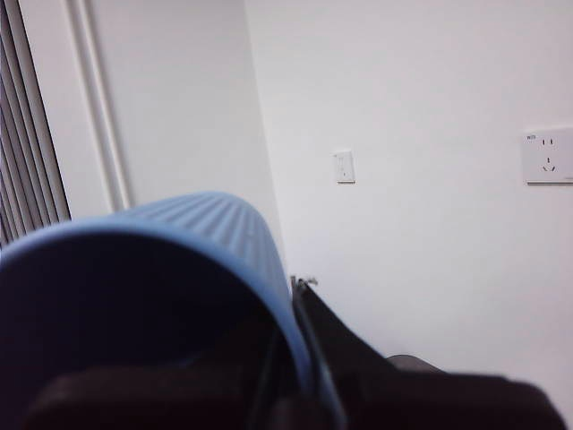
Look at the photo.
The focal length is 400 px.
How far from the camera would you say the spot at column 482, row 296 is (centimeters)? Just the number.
83.5
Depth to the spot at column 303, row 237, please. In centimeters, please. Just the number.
136.9
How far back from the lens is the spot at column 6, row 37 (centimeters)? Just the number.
118.7
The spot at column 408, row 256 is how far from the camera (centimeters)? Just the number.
98.4
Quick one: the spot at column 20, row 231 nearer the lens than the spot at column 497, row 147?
Nope
